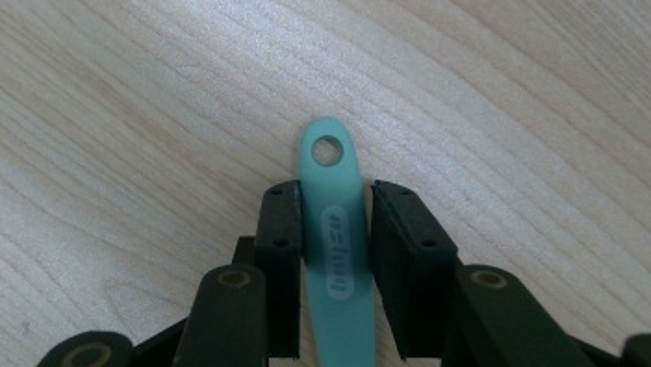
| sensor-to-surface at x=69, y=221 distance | 10 cm |
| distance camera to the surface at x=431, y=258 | 7 cm |
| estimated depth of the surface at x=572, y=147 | 11 cm |
